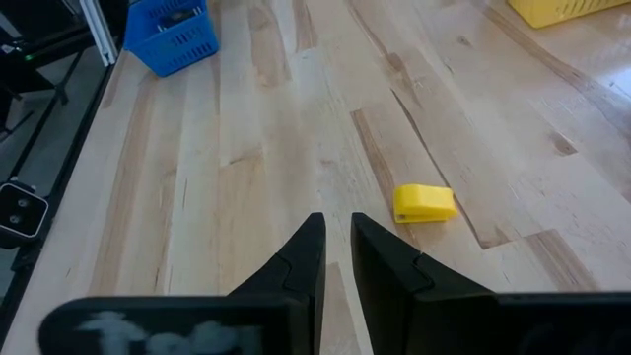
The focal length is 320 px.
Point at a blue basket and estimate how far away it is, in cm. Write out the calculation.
Position in the image: (172, 48)
Opposite edges: (125, 38), (215, 38)
Apparent size = 215 − 125 = 90 px
Actual size ≈ 11.9 cm
Distance from the camera = focal length × actual size / apparent size = 320 × 11.9 / 90 = 42.3 cm
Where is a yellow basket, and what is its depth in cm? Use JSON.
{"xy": [544, 16], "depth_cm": 28.1}
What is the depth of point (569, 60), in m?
0.259
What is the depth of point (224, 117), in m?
0.345
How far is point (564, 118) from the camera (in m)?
0.229
